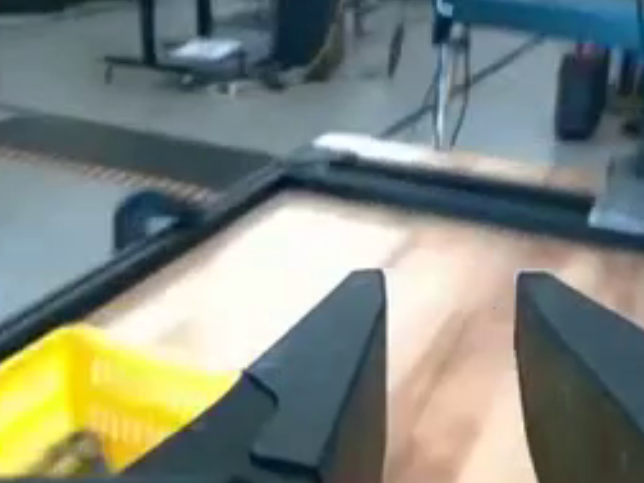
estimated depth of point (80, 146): 138 inches
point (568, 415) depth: 3 inches
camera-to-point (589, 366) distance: 3 inches
